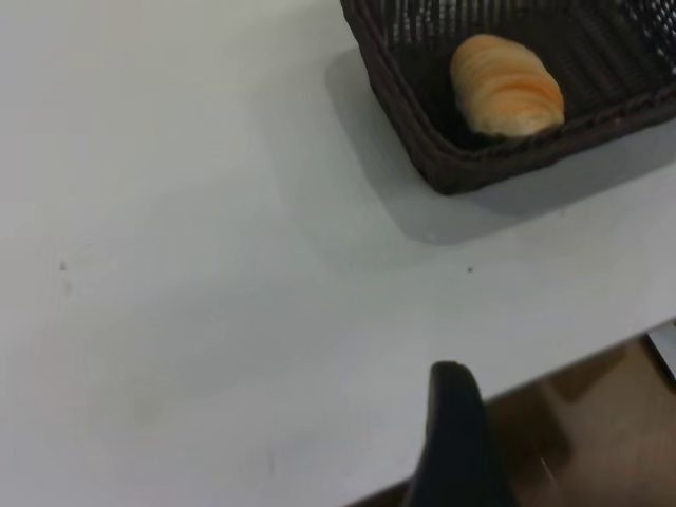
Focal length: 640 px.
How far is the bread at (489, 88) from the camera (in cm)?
45.5
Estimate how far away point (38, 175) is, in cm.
51.3
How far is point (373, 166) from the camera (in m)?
0.520
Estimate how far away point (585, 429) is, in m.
1.270
